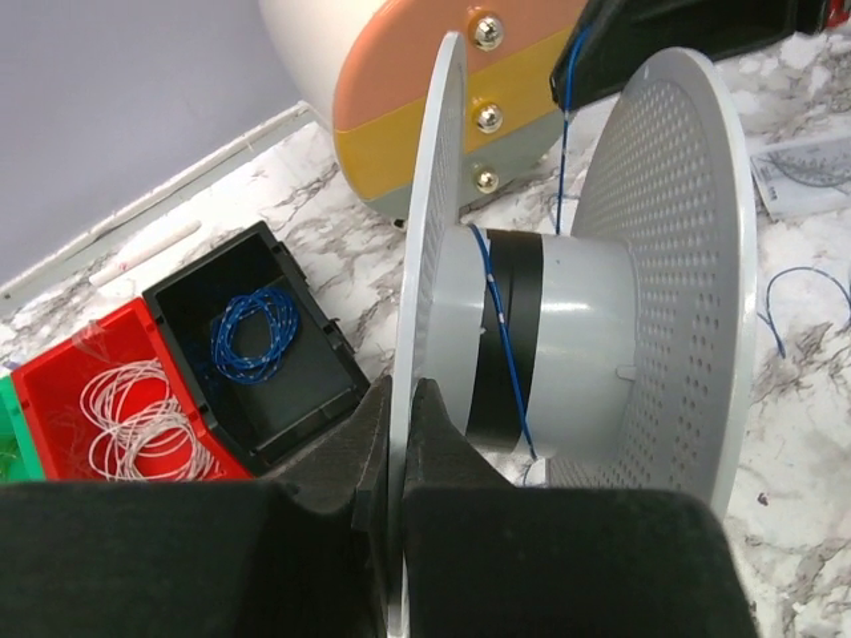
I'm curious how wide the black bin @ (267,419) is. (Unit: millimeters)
Approximately 118mm.
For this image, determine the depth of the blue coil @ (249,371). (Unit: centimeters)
Approximately 48.2cm.
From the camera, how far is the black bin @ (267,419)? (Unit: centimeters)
Approximately 46.7cm.
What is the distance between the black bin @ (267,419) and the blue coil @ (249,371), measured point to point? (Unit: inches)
Approximately 1.9in.
